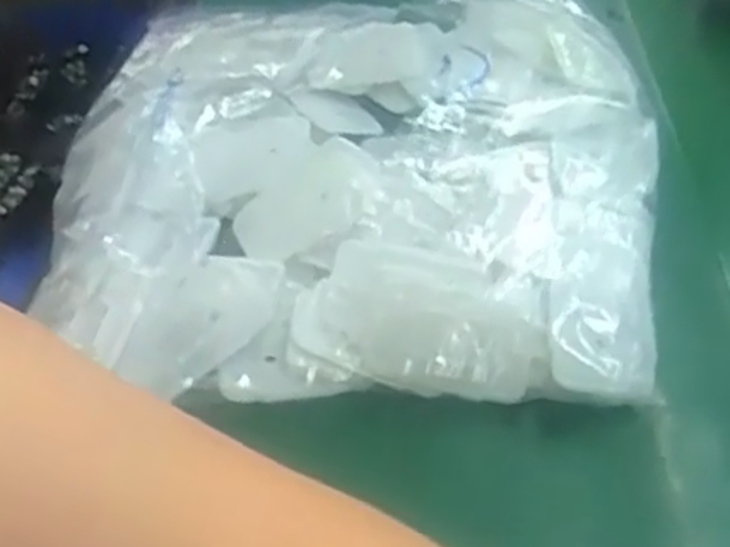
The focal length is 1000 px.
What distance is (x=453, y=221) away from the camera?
0.44 m

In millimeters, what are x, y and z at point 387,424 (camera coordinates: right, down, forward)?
(9, 62, 411)

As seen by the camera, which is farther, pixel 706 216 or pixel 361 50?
pixel 361 50

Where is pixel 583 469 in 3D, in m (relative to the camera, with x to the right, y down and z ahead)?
(0.085, 0.076, 0.388)

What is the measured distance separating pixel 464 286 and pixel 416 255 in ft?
0.09

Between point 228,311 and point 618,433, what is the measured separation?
0.17 meters

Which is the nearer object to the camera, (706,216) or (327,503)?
(327,503)

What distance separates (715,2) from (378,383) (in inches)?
15.88

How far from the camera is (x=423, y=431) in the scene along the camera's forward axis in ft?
1.34

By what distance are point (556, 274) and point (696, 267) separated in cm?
6.7

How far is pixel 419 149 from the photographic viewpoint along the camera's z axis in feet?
1.59

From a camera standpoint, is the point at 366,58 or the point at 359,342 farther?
the point at 366,58

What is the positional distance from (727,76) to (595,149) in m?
0.32

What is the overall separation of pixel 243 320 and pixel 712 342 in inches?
7.78

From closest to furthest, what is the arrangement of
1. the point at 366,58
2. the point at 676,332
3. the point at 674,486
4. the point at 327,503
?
the point at 327,503 → the point at 674,486 → the point at 676,332 → the point at 366,58

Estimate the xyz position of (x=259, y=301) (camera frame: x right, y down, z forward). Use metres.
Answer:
(-0.045, 0.012, 0.428)

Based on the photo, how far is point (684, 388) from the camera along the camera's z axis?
0.40 meters

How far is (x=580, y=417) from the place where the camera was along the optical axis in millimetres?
398

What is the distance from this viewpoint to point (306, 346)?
1.383 feet

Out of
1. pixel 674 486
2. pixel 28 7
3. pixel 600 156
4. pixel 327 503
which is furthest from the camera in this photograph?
pixel 28 7

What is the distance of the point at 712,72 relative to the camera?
29.37 inches

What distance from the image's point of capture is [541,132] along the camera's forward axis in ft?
1.59

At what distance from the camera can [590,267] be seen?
417 mm
